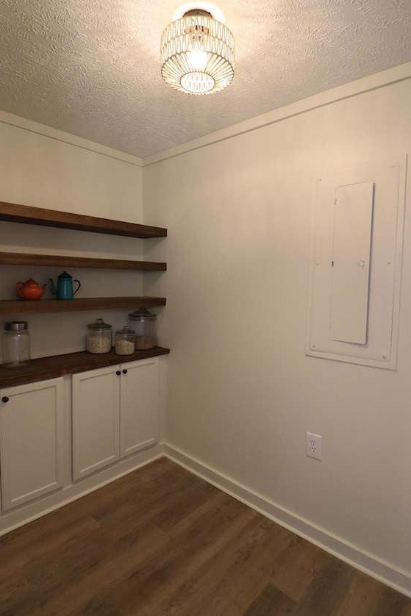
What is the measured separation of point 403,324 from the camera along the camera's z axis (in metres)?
1.63

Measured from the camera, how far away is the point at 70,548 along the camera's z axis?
6.18 feet

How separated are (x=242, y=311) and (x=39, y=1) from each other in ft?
5.76

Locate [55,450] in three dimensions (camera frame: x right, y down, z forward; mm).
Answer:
(-924, 876, 2153)

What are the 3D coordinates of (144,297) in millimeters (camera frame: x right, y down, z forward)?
(-484, -88, 2737)

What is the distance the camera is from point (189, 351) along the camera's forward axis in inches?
103

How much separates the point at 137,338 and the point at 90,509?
45.6 inches

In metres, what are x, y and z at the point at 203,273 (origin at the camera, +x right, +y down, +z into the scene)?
(-0.02, -0.25, 2.48)

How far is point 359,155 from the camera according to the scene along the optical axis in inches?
68.1

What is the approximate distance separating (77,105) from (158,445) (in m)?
2.47

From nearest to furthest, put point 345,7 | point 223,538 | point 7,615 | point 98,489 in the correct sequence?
point 345,7 < point 7,615 < point 223,538 < point 98,489

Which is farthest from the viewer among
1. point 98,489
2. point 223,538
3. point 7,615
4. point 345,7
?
point 98,489

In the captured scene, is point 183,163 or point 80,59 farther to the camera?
point 183,163

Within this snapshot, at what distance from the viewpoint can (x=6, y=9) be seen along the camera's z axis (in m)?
1.23

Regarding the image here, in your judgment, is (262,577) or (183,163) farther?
(183,163)

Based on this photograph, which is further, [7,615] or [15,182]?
[15,182]

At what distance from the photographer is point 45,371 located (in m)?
2.04

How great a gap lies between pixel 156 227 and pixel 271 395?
153 centimetres

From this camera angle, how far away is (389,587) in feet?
5.62

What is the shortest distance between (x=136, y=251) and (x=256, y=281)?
1224 mm

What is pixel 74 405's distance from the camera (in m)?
2.22

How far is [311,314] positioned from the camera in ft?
6.33

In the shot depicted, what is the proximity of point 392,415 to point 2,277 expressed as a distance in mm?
2310
